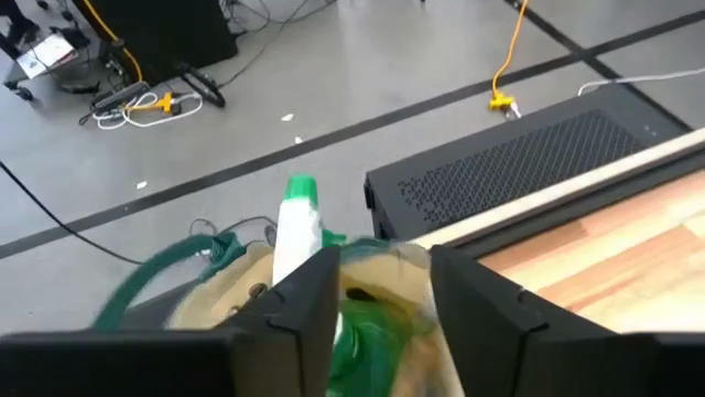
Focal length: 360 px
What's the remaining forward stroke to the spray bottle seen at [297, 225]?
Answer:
Around 46 millimeters.
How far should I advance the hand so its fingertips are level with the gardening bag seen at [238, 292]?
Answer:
Around 45 millimeters.
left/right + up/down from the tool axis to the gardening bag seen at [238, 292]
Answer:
Left by 65 millimeters, then down by 42 millimeters.
